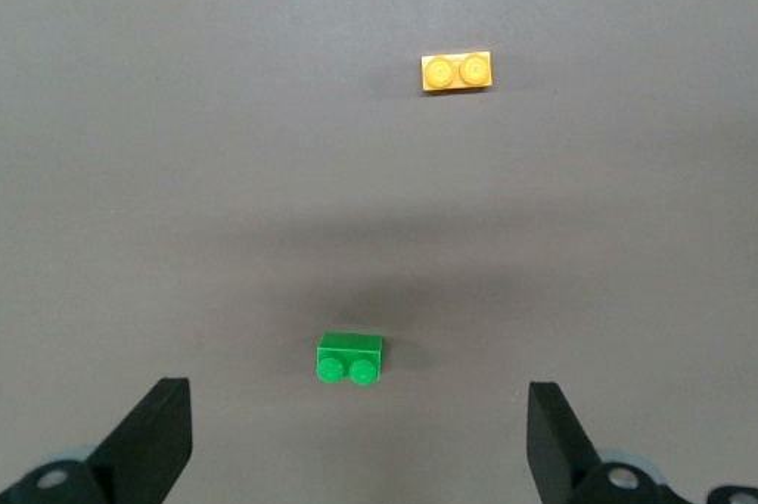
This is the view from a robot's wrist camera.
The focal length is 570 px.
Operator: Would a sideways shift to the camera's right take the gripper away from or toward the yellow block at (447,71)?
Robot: Toward.
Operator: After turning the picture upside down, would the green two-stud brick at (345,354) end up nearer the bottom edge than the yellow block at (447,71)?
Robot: No.
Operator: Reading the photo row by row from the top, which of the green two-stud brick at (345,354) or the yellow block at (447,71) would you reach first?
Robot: The yellow block.
